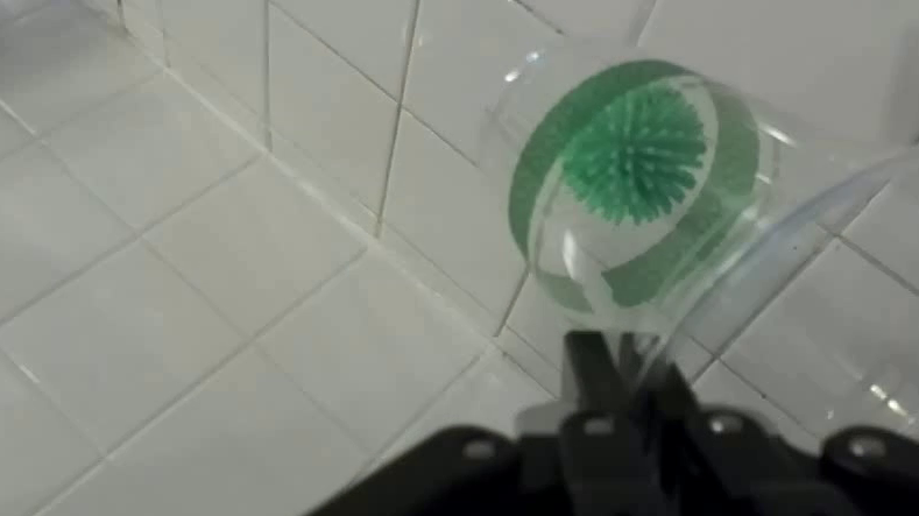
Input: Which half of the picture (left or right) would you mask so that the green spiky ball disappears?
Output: right
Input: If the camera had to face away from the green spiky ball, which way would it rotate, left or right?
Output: left
